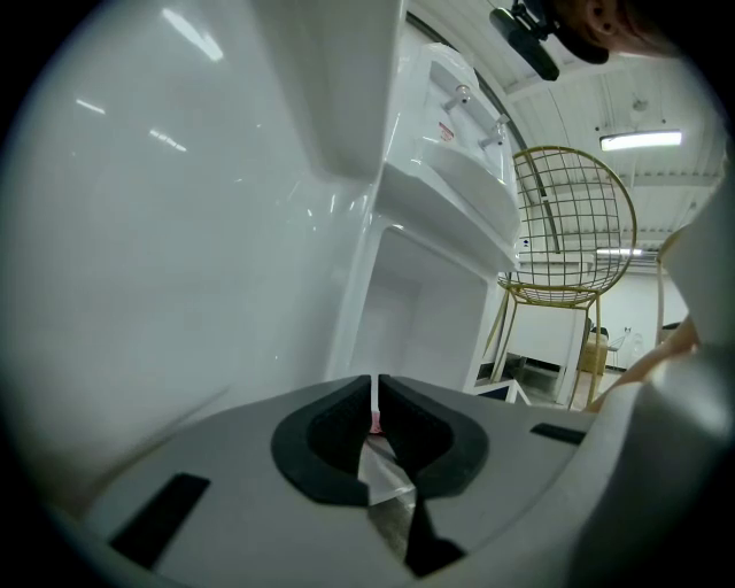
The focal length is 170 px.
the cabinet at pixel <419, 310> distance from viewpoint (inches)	15.6
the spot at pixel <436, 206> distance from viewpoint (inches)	6.5
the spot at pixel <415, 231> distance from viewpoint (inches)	7.6
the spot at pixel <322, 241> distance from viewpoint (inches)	4.3
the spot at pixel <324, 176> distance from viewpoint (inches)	3.9
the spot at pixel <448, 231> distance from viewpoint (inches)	8.1
